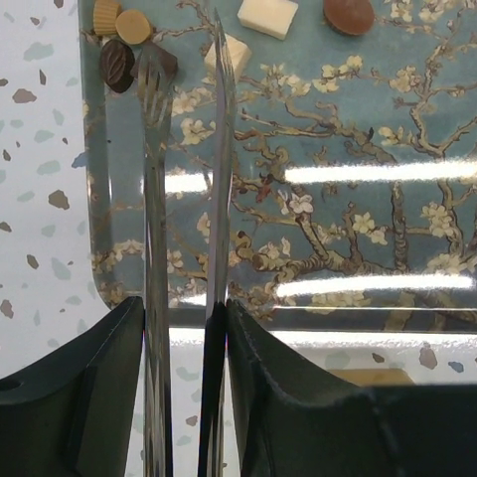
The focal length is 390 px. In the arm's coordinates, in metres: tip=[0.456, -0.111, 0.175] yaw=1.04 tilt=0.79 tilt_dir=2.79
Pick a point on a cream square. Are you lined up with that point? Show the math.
Cream square: pixel (270, 17)
Spot straight below the gripper: (226, 260)
Gap right in the picture ≈ 0.032 m
Gap up in the picture ≈ 0.169 m
Picture right, in the arm's axes = (cos(yaw), sin(yaw)) = (cos(1.04), sin(1.04)) = (0.506, 0.862)
Picture up, in the arm's axes = (-sin(yaw), cos(yaw)) = (-0.862, 0.506)
Move = gap right * picture right + gap up * picture up = 0.032 * (0.506, 0.862) + 0.169 * (-0.862, 0.506) = (-0.129, 0.113) m
Goal = tip + move = (0.456, -0.111) + (-0.129, 0.113) = (0.327, 0.002) m
Distance to move = sqrt((-0.129)^2 + 0.113^2) = 0.171 m
Lined up (within 0.02 m)? 0.171 >= 0.02, so no
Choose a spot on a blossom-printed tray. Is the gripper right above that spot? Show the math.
Blossom-printed tray: pixel (374, 193)
Spot straight below the gripper: (226, 260)
Gap right in the picture ≈ 0.105 m
Gap up in the picture ≈ 0.051 m
Picture right, in the arm's axes = (cos(yaw), sin(yaw)) = (cos(1.04), sin(1.04)) = (0.506, 0.862)
Picture up, in the arm's axes = (-sin(yaw), cos(yaw)) = (-0.862, 0.506)
Move = gap right * picture right + gap up * picture up = 0.105 * (0.506, 0.862) + 0.051 * (-0.862, 0.506) = (0.009, 0.116) m
Goal = tip + move = (0.456, -0.111) + (0.009, 0.116) = (0.465, 0.005) m
Distance to move = sqrt(0.009^2 + 0.116^2) = 0.116 m
Lined up (within 0.02 m)? 0.116 >= 0.02, so no
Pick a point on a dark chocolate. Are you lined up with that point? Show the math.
Dark chocolate: pixel (115, 57)
Spot straight below the gripper: (226, 260)
Gap right in the picture ≈ -0.080 m
Gap up in the picture ≈ 0.150 m
Picture right, in the arm's axes = (cos(yaw), sin(yaw)) = (cos(1.04), sin(1.04)) = (0.506, 0.862)
Picture up, in the arm's axes = (-sin(yaw), cos(yaw)) = (-0.862, 0.506)
Move = gap right * picture right + gap up * picture up = -0.080 * (0.506, 0.862) + 0.150 * (-0.862, 0.506) = (-0.170, 0.007) m
Goal = tip + move = (0.456, -0.111) + (-0.170, 0.007) = (0.286, -0.104) m
Distance to move = sqrt((-0.170)^2 + 0.007^2) = 0.170 m
Lined up (within 0.02 m)? 0.170 >= 0.02, so no
